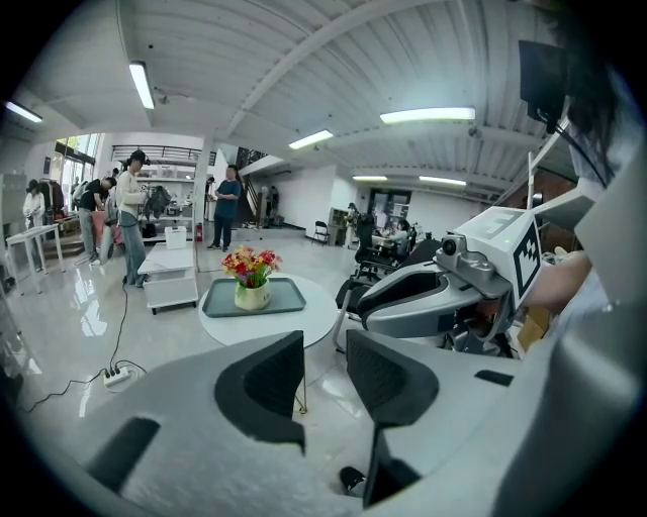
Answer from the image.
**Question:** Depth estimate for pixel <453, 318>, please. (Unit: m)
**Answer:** I'd estimate 0.10 metres.

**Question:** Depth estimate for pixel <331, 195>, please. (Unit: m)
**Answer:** I'd estimate 4.69 metres.

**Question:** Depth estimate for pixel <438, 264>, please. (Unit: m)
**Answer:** I'd estimate 0.16 metres.

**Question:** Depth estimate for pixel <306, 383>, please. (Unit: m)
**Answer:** I'd estimate 0.82 metres.

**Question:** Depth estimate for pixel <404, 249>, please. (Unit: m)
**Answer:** I'd estimate 2.84 metres.

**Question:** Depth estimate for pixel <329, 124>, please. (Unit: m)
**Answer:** I'd estimate 2.53 metres.

